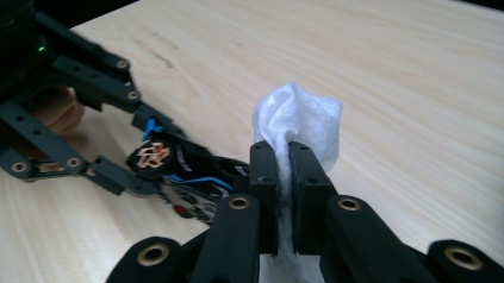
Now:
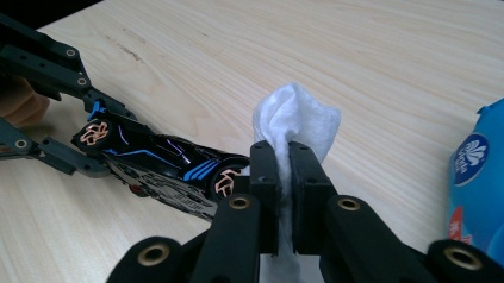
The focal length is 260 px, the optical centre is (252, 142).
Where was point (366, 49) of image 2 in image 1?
[412, 68]
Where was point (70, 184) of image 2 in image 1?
[106, 200]
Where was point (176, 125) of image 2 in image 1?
[216, 141]
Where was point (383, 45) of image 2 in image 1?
[430, 65]
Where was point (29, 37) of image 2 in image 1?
[82, 47]
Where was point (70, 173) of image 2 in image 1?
[119, 193]
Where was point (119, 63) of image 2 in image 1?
[152, 70]
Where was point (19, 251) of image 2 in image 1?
[55, 271]
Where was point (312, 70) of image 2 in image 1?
[357, 89]
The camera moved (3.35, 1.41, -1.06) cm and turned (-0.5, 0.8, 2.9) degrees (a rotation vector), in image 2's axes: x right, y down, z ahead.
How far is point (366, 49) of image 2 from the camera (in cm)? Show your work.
Match in image 1: (412, 68)
Lens distortion: small
Corrected for the turn = (412, 68) rotated by (0.5, -0.8, -2.9) degrees = (403, 58)
Parallax in x = 403 - 366 = 37 px
Pixels from centre = 403 - 252 = 151 px
Depth = (focal length * move right - pixels from centre * move ahead) / parallax = (260 * 3.35 - 151 * (-1.06)) / 37 = (871 - (-160.06)) / 37 = 1031.06 / 37 = 27.9 cm
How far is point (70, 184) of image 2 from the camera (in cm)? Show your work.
Match in image 1: (106, 200)
Lens distortion: small
Corrected for the turn = (106, 200) rotated by (0.5, -0.8, -2.9) degrees = (105, 206)
Parallax in x = 105 - 70 = 35 px
Pixels from centre = 105 - 252 = -147 px
Depth = (focal length * move right - pixels from centre * move ahead) / parallax = (260 * 3.35 - (-147) * (-1.06)) / 35 = (871 - 155.82) / 35 = 715.18 / 35 = 20.4 cm
